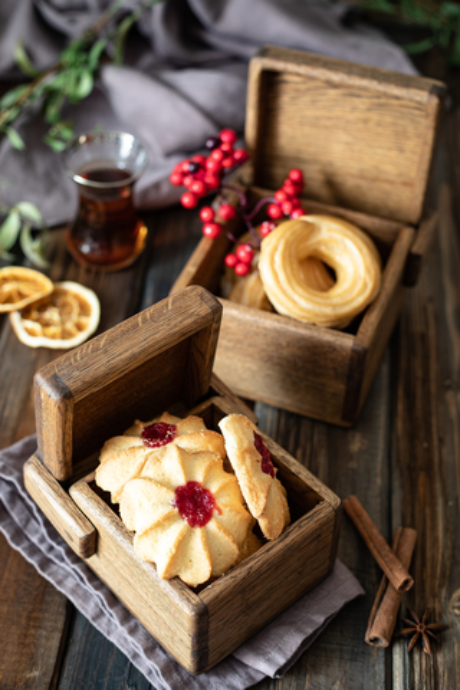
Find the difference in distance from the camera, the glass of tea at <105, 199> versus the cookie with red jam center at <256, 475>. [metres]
0.191

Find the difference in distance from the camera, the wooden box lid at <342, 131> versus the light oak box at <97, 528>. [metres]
0.175

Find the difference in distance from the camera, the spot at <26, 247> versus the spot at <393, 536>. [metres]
0.132

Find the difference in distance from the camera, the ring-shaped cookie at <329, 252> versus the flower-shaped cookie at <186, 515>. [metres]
0.151

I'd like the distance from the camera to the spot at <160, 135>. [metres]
0.860

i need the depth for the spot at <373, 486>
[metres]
0.712

